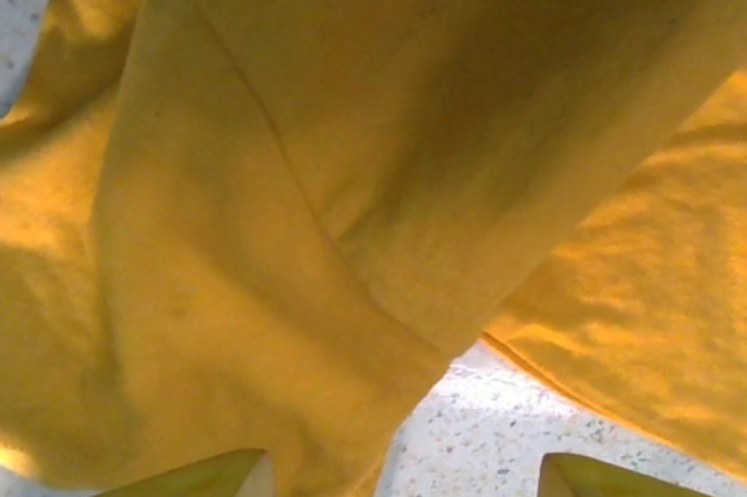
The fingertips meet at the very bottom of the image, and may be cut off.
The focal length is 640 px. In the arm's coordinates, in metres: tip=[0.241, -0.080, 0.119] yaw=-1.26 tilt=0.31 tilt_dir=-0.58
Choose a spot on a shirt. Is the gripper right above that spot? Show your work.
Shirt: pixel (364, 189)
Going straight down, the gripper lands at: (324, 279)
Error right in the image: about 0.012 m
Error up in the image: about 0.027 m
Image right, in the arm's axes = (cos(yaw), sin(yaw)) = (cos(-1.26), sin(-1.26)) = (0.306, -0.952)
Image up, in the arm's axes = (-sin(yaw), cos(yaw)) = (0.952, 0.306)
Move = error right * image right + error up * image up = 0.012 * (0.306, -0.952) + 0.027 * (0.952, 0.306) = (0.029, -0.003) m
Goal = tip + move = (0.241, -0.080) + (0.029, -0.003) = (0.270, -0.083) m
Length of the move = sqrt(0.029^2 + (-0.003)^2) = 0.029 m
Lined up (within 0.02 m)? 0.029 >= 0.02, so no
